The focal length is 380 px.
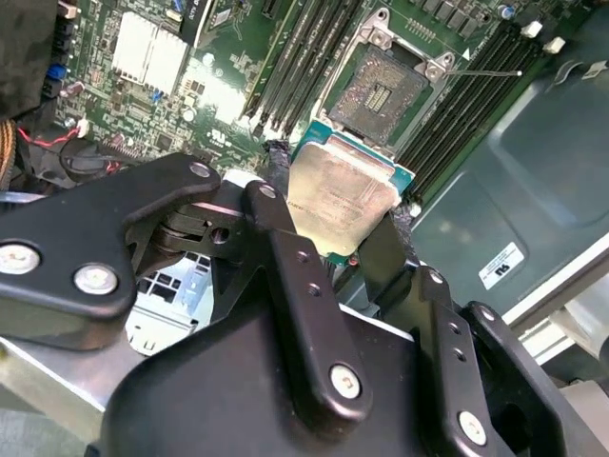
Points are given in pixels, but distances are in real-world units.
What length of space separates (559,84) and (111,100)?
0.323 m

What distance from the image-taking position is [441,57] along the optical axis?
0.861ft

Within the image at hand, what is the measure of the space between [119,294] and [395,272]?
0.092 m

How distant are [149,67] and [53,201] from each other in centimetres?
23.4

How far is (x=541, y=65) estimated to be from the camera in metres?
0.263

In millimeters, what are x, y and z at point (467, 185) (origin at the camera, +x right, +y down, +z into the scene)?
(128, -32, 293)

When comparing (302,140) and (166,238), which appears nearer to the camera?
(166,238)

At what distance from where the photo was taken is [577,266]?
6.94 inches

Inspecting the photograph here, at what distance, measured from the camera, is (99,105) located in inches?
11.51

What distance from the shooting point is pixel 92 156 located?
1.031ft

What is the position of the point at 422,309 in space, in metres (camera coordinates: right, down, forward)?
(0.032, 0.022, 0.102)

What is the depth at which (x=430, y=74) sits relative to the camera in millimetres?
267

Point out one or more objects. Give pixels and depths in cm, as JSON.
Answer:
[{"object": "cpu", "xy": [344, 202], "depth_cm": 14.5}]

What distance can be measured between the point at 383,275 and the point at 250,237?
5.8 centimetres

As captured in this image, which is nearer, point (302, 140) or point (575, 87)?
point (302, 140)

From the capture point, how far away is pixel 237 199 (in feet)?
0.359

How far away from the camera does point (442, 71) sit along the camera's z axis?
0.267 metres

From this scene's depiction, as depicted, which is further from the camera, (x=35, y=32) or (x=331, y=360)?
(x=35, y=32)
